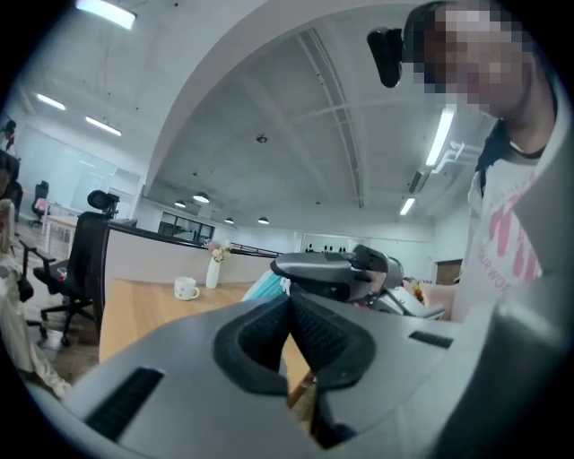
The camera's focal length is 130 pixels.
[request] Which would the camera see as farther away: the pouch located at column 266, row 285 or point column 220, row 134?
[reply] point column 220, row 134
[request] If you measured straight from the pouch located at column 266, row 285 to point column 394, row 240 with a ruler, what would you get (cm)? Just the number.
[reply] 582.4
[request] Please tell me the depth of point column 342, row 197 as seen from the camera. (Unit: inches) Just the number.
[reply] 186.3
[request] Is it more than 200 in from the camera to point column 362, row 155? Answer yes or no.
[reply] no
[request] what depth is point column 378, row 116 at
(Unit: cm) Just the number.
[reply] 169.3
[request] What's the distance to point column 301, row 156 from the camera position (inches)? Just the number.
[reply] 123.6
